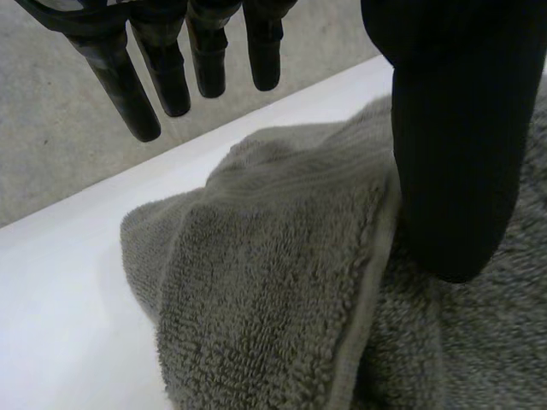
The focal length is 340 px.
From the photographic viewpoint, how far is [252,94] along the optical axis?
2.381 ft

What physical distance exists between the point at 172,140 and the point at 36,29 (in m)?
0.269

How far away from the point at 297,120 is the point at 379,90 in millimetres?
184

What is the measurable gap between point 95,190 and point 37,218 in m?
0.101

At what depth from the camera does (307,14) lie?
2.421ft

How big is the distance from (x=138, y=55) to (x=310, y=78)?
0.379 metres

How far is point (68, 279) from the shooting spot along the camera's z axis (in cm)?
40.8

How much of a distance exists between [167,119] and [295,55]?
0.321 meters

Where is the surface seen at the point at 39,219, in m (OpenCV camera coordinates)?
(-0.392, 0.020, 0.556)

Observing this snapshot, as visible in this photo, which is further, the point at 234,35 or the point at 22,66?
the point at 234,35

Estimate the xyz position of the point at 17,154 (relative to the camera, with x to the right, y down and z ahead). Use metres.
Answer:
(-0.429, -0.090, 0.556)

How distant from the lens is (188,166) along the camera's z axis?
0.583 m

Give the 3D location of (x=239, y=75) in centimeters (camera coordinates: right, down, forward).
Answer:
(-7.3, -27.8, 70.2)

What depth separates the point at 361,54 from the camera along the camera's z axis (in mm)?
837

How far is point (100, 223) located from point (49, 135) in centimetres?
20.7

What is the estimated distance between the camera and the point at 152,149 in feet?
2.157

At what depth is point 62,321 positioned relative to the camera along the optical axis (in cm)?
35.6

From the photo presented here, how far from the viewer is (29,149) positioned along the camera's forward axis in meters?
0.562

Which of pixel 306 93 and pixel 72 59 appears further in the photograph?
pixel 306 93

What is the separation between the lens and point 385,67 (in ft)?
2.541

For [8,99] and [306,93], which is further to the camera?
[306,93]
